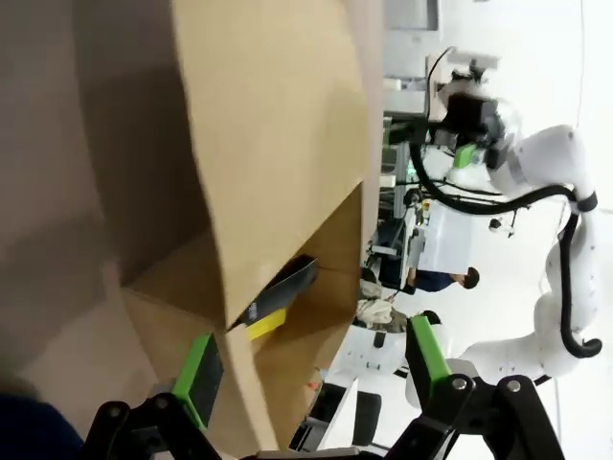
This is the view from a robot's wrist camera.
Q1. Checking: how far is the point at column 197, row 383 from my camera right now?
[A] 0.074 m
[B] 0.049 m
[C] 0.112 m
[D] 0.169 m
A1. [C]

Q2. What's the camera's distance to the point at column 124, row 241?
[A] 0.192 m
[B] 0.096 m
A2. [A]

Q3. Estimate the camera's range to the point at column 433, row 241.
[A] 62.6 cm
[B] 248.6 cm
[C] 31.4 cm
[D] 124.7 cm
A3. [B]

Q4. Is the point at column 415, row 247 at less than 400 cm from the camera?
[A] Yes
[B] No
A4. [A]

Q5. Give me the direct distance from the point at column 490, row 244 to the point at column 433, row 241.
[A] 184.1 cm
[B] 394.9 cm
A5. [A]

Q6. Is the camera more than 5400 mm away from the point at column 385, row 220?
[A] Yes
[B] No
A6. [B]

